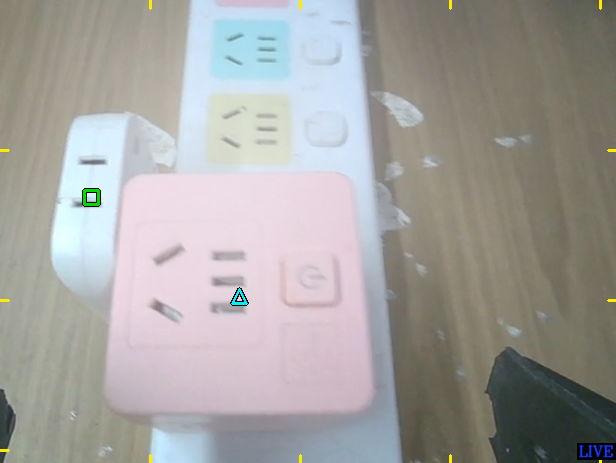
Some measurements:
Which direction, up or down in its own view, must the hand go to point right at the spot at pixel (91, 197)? Up
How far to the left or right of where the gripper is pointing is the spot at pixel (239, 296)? 0.002 m to the left
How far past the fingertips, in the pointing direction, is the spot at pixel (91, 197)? 0.051 m
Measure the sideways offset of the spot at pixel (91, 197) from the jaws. 0.040 m to the left
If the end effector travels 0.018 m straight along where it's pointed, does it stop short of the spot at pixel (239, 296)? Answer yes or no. Yes
